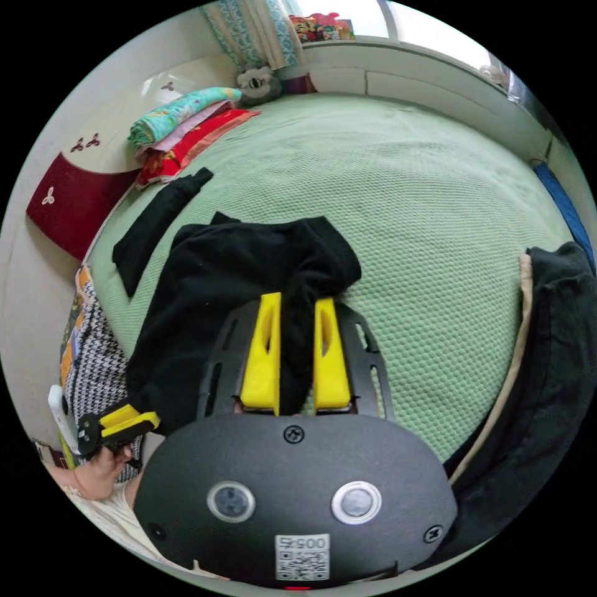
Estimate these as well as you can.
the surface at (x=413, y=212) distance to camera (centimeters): 16.7
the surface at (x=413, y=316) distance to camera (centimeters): 13.4
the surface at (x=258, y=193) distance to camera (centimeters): 23.1
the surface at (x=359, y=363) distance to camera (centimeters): 7.3
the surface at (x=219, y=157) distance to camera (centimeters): 35.4
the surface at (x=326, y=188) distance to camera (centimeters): 20.7
